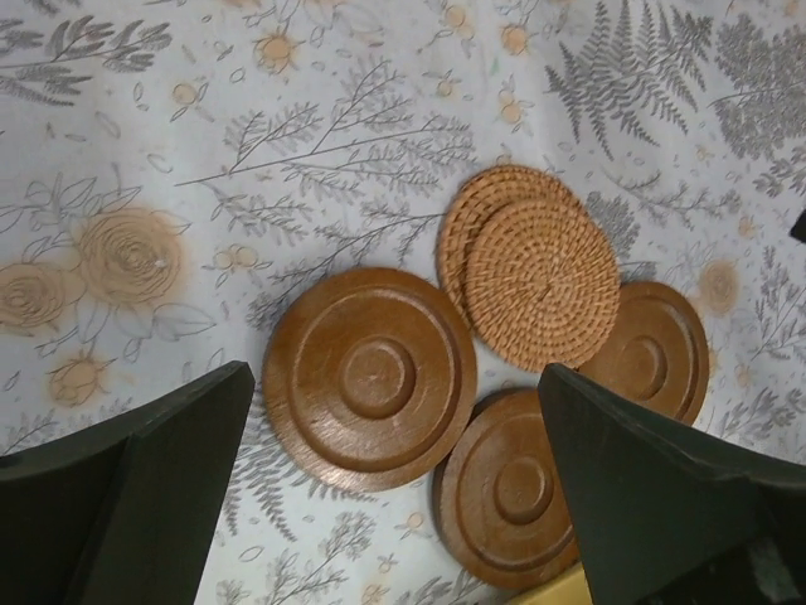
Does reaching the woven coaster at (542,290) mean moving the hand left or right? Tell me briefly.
Should be right.
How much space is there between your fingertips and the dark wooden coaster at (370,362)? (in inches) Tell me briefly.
approx 3.7 inches
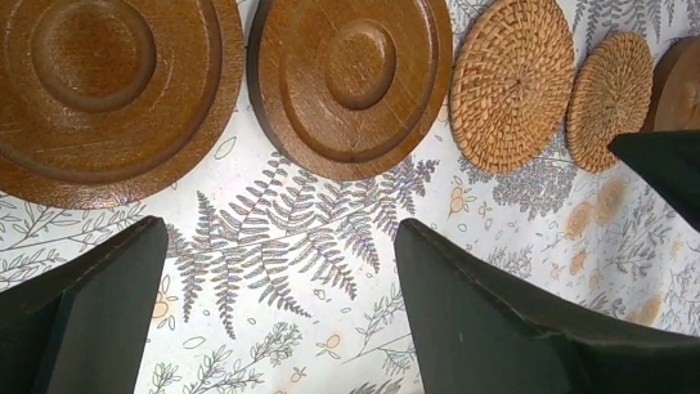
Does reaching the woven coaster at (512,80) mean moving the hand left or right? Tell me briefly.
Should be right.
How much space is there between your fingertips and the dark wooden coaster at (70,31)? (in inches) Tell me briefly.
approx 3.8 inches
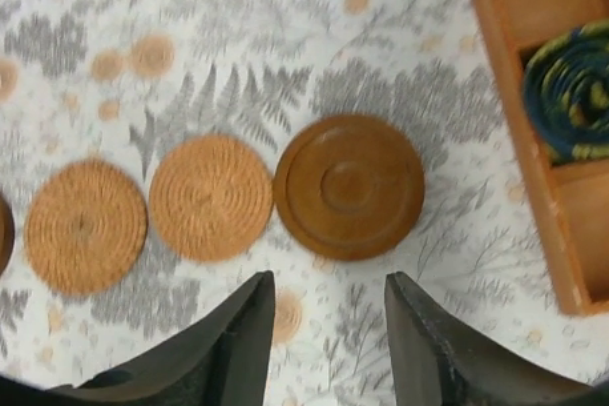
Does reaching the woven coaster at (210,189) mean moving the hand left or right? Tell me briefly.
Should be left.
